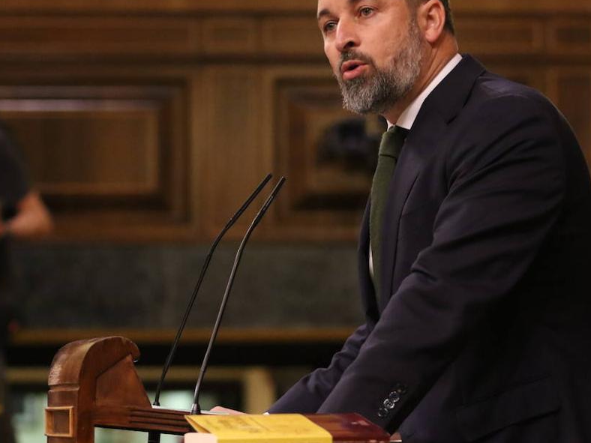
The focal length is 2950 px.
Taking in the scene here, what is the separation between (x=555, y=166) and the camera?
4.10m

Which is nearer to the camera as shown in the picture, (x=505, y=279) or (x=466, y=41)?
(x=505, y=279)

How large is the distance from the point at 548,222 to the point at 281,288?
28.3ft

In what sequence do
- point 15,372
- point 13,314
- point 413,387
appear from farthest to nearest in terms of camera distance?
point 15,372, point 13,314, point 413,387

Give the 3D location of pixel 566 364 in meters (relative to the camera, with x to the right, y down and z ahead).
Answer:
(0.37, 0.20, 4.07)

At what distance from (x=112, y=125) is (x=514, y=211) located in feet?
30.3

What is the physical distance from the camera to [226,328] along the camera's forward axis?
493 inches

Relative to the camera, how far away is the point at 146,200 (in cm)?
1305

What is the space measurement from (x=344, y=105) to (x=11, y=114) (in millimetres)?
8455

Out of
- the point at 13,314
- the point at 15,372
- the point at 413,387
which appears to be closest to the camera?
the point at 413,387

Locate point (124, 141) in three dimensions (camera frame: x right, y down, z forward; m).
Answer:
(-0.76, -0.36, 13.15)

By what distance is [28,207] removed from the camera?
35.4 ft

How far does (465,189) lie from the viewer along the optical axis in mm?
4086

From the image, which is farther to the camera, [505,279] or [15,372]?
[15,372]

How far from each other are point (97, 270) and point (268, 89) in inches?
45.7

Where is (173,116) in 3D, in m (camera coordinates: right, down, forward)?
(-0.54, -0.47, 13.15)

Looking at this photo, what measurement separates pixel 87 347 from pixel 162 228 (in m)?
9.35

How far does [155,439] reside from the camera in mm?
3811

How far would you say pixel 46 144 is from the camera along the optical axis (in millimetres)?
13084

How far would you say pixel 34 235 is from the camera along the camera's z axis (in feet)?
35.9

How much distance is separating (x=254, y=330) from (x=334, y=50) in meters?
8.04

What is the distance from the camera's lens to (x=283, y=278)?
41.7ft
